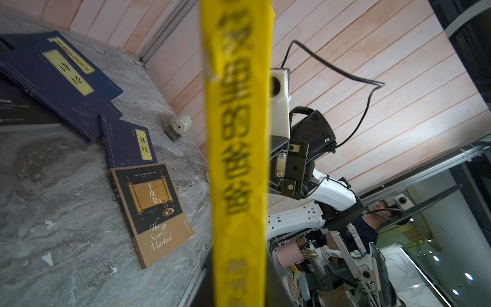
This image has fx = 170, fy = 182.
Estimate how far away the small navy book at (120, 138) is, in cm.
46.5
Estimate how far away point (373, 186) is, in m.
0.696
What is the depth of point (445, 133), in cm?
60.2
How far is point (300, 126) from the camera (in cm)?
29.1
